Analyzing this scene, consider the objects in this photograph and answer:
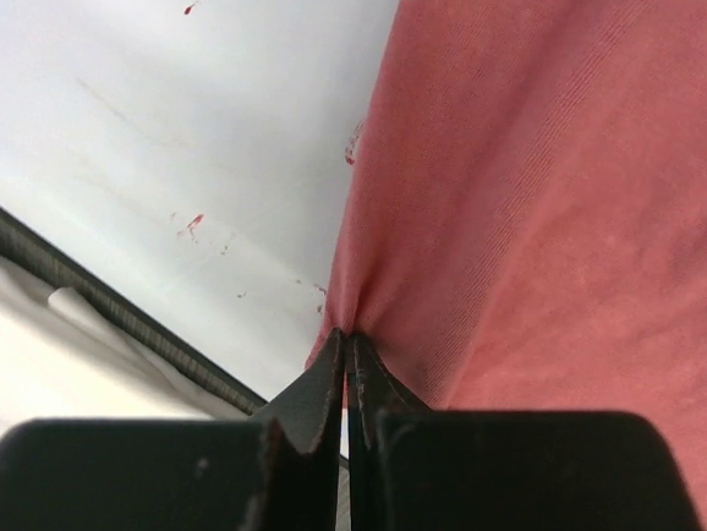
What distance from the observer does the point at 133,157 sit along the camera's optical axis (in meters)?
0.168

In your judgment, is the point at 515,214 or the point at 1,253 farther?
the point at 1,253

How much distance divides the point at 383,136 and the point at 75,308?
169mm

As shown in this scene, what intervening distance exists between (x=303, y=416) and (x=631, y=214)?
0.091 metres

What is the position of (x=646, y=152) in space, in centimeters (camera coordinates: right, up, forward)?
(6.6, 2.6, 10.7)

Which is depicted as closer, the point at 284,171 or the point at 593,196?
the point at 593,196

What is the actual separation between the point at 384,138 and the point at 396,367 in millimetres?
71

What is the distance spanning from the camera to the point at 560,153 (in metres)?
0.111

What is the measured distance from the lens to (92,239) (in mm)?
199

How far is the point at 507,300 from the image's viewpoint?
0.135 metres

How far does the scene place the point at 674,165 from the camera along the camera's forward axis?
0.106m

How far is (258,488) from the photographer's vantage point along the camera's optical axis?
3.0 centimetres

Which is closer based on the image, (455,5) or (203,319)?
(455,5)

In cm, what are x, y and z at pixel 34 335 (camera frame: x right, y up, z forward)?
(-13.6, -3.0, 20.5)

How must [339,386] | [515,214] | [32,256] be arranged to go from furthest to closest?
[32,256] → [515,214] → [339,386]

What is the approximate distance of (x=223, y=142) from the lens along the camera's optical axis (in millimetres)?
150

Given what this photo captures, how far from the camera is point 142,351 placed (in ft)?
0.734

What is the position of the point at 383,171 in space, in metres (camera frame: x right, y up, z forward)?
(0.008, 0.025, 0.128)

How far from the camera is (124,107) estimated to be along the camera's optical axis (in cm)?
15.9

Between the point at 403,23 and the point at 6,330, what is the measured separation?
20.5 cm

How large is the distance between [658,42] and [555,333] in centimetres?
7.5

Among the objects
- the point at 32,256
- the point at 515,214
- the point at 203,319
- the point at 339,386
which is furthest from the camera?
the point at 32,256

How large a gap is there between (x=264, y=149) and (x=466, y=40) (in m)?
0.065
